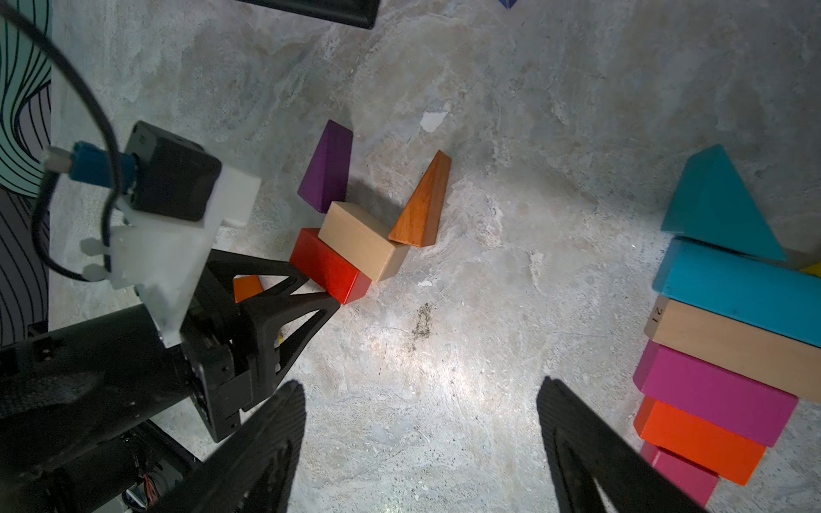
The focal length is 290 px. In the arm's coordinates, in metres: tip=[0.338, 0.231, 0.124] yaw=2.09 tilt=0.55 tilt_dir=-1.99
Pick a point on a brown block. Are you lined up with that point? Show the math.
Brown block: at (414, 230)
Where the gripper would land: (475, 325)
Error right in the picture ≈ -0.037 m
Error up in the picture ≈ 0.062 m
Picture right, in the arm's axes = (cos(yaw), sin(yaw)) = (cos(2.09), sin(2.09)) = (-0.496, 0.868)
Picture up, in the arm's axes = (-sin(yaw), cos(yaw)) = (-0.868, -0.496)
Move = error right * picture right + error up * picture up = -0.037 * (-0.496, 0.868) + 0.062 * (-0.868, -0.496) = (-0.035, -0.063) m
New position = tip + move = (0.338, 0.231) + (-0.035, -0.063) = (0.303, 0.168) m
Distance to move = sqrt((-0.035)^2 + (-0.063)^2) = 0.072 m
Lined up (within 0.02 m)? 0.072 >= 0.02, so no
